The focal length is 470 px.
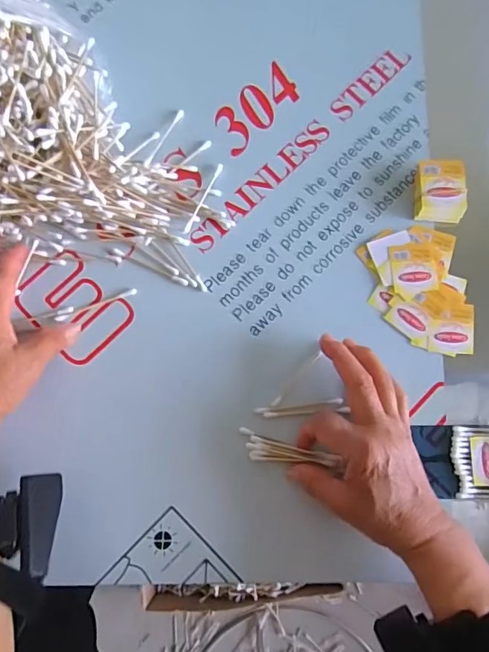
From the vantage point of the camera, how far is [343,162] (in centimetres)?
43.8

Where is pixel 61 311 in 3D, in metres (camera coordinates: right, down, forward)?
(-0.158, -0.012, 0.413)

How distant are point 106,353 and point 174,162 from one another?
0.603ft

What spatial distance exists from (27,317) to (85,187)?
0.122 m

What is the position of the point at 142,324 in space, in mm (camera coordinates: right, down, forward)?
(-89, -1, 416)

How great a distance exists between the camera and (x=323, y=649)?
29.37 inches

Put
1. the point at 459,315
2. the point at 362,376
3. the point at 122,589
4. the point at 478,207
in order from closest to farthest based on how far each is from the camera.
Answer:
the point at 362,376
the point at 459,315
the point at 122,589
the point at 478,207

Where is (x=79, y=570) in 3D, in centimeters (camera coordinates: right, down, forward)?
(-13.2, 19.5, 37.2)

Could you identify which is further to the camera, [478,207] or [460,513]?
[478,207]

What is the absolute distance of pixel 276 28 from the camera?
46.5 cm

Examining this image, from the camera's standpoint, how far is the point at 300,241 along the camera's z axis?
424 mm

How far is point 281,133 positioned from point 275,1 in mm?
140

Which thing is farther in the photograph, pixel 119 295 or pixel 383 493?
pixel 119 295

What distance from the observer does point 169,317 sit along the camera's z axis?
1.368 feet

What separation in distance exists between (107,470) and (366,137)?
0.380 m

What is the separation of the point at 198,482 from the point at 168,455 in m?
0.035

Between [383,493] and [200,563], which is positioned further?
[200,563]

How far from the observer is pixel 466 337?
0.397 meters

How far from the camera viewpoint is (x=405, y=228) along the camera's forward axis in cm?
42.1

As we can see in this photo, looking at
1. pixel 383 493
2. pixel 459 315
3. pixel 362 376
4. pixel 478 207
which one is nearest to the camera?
pixel 383 493

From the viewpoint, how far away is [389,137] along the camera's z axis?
1.448 ft

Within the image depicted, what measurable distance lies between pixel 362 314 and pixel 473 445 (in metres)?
0.143

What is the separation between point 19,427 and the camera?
38.6 centimetres
